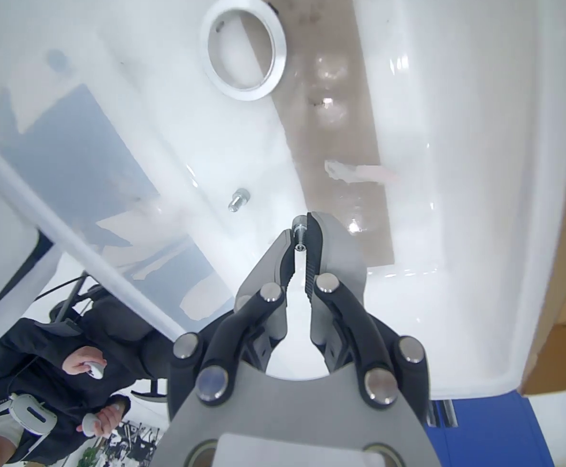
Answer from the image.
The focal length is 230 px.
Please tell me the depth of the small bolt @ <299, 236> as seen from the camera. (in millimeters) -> Roughly 125 mm.
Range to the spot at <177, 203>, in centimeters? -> Roughly 20.6 cm.
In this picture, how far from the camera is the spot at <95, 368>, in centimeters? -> Roughly 67.9 cm.
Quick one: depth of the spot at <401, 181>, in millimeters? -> Roughly 160 mm.
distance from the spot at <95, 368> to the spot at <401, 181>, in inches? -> Roughly 37.2 in.
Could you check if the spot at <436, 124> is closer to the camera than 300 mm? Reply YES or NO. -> YES.
